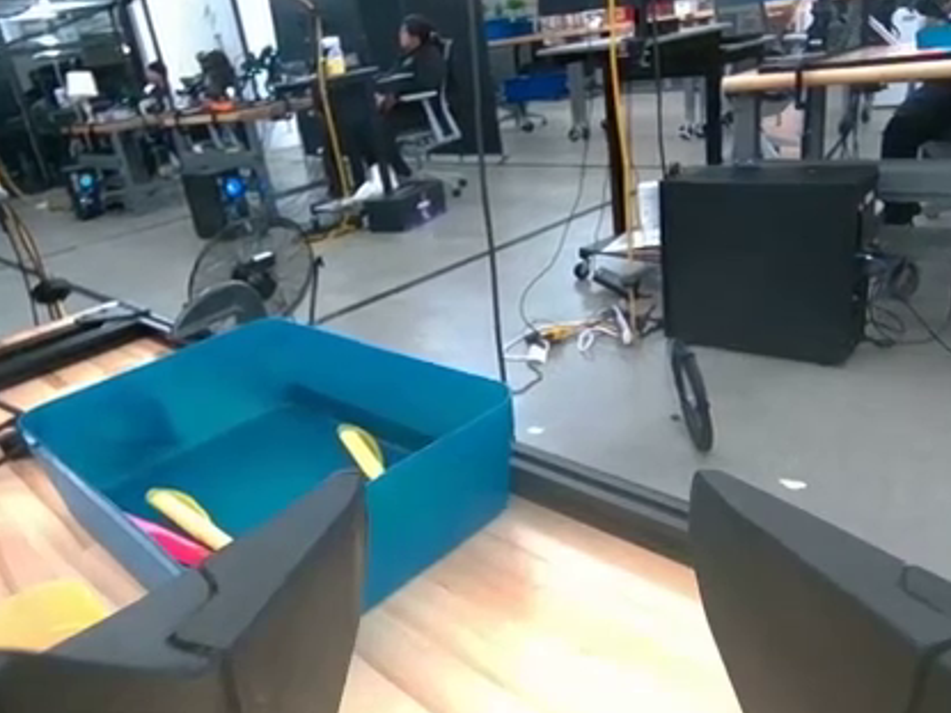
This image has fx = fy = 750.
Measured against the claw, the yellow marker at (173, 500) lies left.
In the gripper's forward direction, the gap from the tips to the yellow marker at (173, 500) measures twenty-eight centimetres.
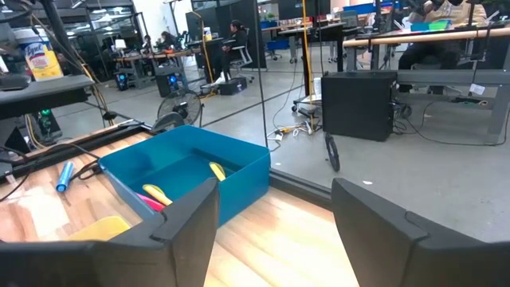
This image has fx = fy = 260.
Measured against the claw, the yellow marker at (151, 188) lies left.
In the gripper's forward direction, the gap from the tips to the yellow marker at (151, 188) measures twenty-eight centimetres.
